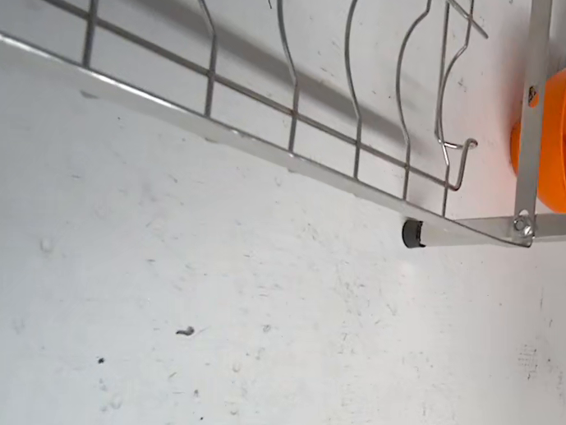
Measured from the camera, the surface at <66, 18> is 0.216 meters away.
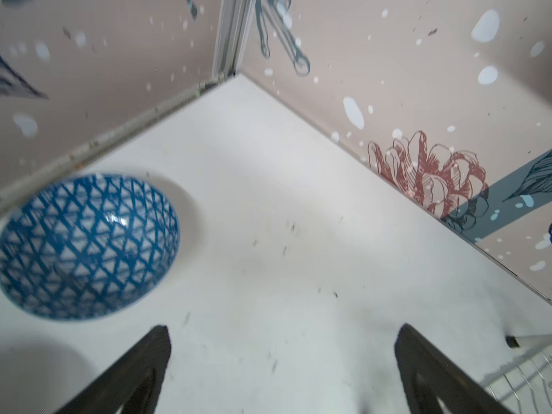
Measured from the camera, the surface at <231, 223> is 0.299 meters away.
